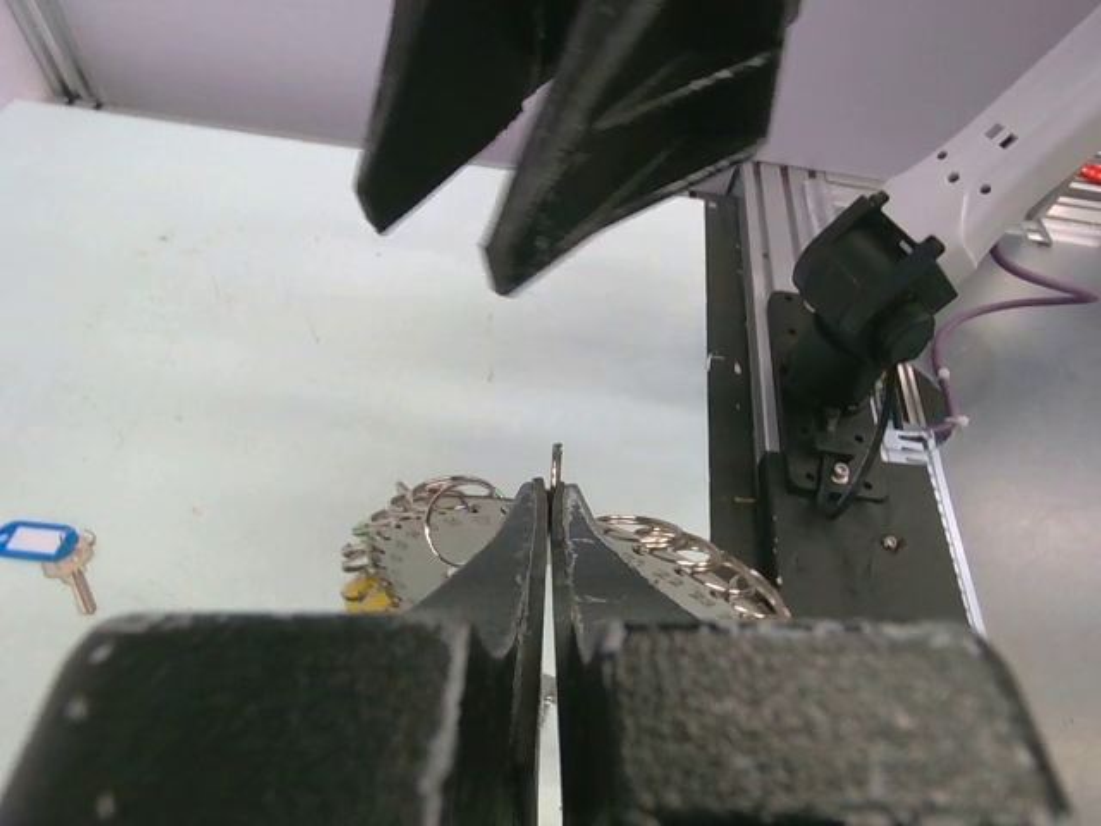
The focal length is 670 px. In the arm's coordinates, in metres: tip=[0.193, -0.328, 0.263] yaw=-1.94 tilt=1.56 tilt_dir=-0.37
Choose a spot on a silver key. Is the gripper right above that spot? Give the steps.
Silver key: pixel (71, 568)
Where the gripper would land: (519, 760)
Offset right in the image ≈ -0.262 m
Offset up in the image ≈ 0.096 m
Image right, in the arm's axes = (cos(yaw), sin(yaw)) = (cos(-1.94), sin(-1.94)) = (-0.361, -0.933)
Image up, in the arm's axes = (-sin(yaw), cos(yaw)) = (0.933, -0.361)
Move = offset right × image right + offset up × image up = -0.262 × (-0.361, -0.933) + 0.096 × (0.933, -0.361) = (0.184, 0.210) m
Target = tip + move = (0.193, -0.328) + (0.184, 0.210) = (0.377, -0.118) m
Distance to move = √(0.184² + 0.210²) = 0.279 m
Lined up (within 0.02 m)? 0.279 ≥ 0.02, so no
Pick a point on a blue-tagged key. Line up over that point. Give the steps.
Blue-tagged key: pixel (24, 541)
Where the gripper would land: (519, 760)
Offset right in the image ≈ -0.295 m
Offset up in the image ≈ 0.112 m
Image right, in the arm's axes = (cos(yaw), sin(yaw)) = (cos(-1.94), sin(-1.94)) = (-0.361, -0.933)
Image up, in the arm's axes = (-sin(yaw), cos(yaw)) = (0.933, -0.361)
Move = offset right × image right + offset up × image up = -0.295 × (-0.361, -0.933) + 0.112 × (0.933, -0.361) = (0.211, 0.235) m
Target = tip + move = (0.193, -0.328) + (0.211, 0.235) = (0.404, -0.093) m
Distance to move = √(0.211² + 0.235²) = 0.316 m
Lined up before the move (within 0.02 m)? 0.316 ≥ 0.02, so no
